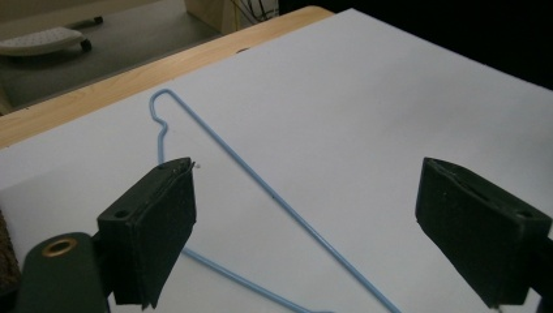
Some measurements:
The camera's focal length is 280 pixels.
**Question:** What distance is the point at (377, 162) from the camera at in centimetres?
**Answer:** 31

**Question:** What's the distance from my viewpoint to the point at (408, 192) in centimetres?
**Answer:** 28

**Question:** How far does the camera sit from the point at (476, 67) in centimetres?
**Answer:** 44

